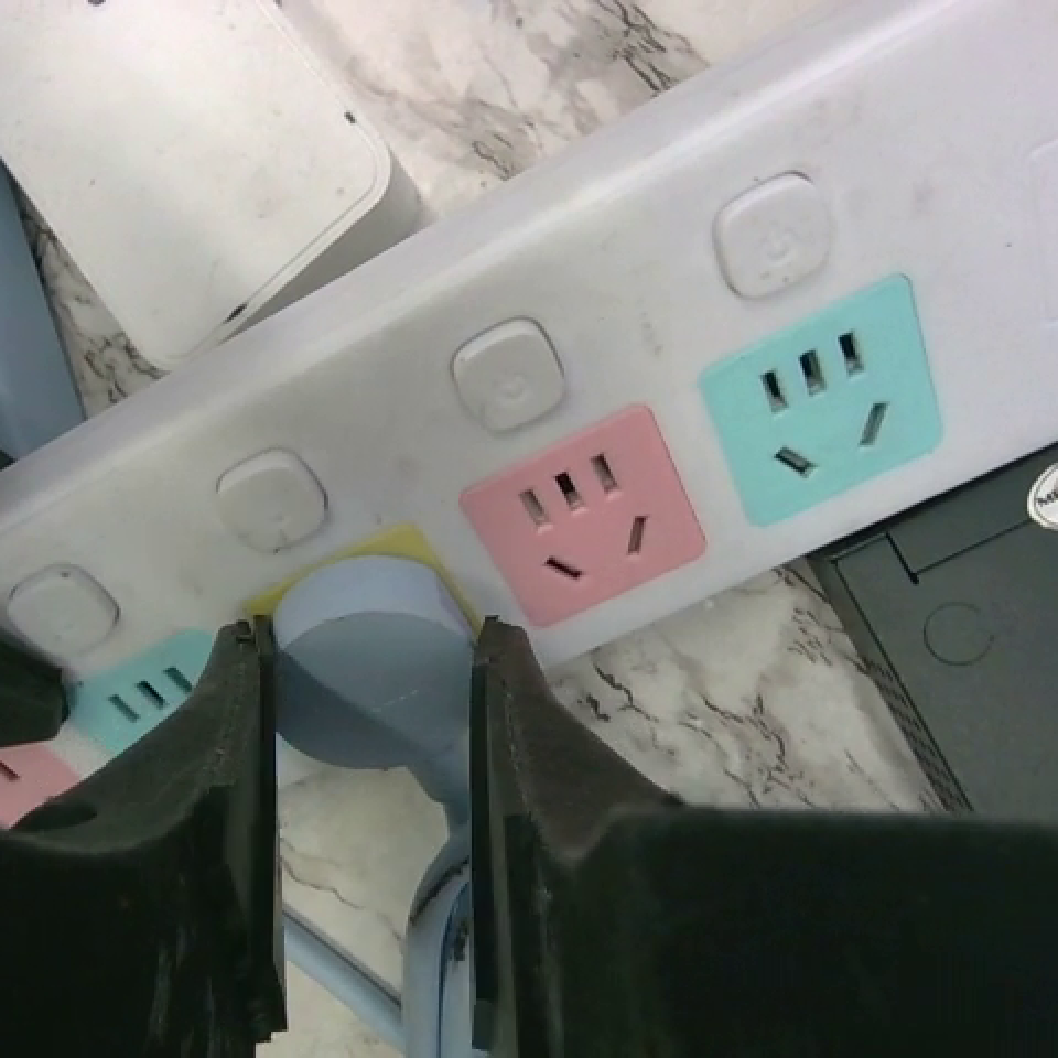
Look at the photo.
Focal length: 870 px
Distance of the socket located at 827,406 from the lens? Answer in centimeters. The socket located at 827,406 sits about 13.6 centimeters away.
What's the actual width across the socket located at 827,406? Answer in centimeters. Maybe 3.3 centimeters.
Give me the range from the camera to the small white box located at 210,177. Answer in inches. 7.2 inches.
